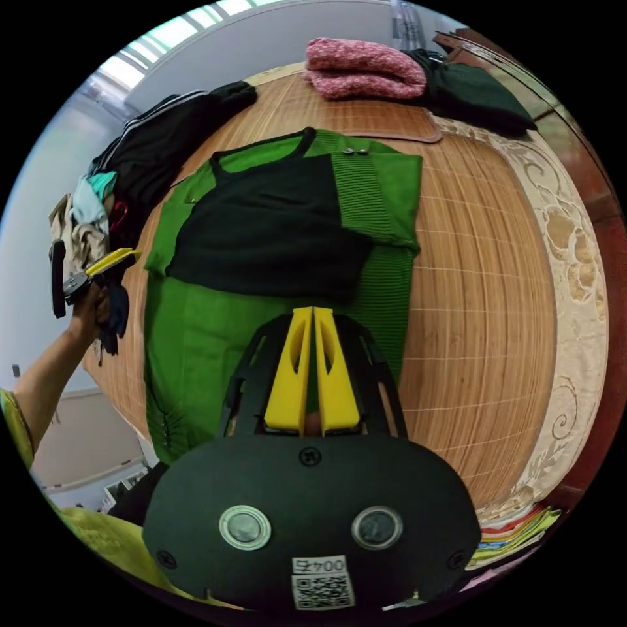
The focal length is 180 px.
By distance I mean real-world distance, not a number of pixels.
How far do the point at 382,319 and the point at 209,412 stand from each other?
0.956 ft

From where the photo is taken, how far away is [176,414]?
26.3 cm

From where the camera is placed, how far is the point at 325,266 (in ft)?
0.678

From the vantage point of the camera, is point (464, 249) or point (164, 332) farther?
point (164, 332)

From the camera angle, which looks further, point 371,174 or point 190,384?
point 190,384

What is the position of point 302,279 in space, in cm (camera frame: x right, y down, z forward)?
(-1.4, -4.5, 21.3)

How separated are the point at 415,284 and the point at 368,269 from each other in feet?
0.193

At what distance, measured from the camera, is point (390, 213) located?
0.186 m

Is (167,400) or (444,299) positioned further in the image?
(167,400)

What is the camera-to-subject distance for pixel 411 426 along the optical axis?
0.180 metres

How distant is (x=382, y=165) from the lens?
0.630 feet

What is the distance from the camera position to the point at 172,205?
288 millimetres

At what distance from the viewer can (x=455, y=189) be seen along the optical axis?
7.15 inches

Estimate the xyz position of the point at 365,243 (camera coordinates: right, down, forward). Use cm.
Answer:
(6.1, -8.7, 19.9)

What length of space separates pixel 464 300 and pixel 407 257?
92 millimetres

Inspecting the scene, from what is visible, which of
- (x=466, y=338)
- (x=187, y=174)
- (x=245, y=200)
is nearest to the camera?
(x=466, y=338)

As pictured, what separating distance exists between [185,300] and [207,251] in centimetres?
9.4

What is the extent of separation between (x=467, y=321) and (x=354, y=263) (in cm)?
15.9

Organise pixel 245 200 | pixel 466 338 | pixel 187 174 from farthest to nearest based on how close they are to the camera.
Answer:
pixel 187 174 > pixel 245 200 > pixel 466 338

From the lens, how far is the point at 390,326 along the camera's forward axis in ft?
0.627

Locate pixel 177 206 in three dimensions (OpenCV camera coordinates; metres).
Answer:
(-0.290, -0.239, 0.280)

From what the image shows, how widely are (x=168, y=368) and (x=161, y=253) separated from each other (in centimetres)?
22.7

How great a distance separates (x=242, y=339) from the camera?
23.3 cm
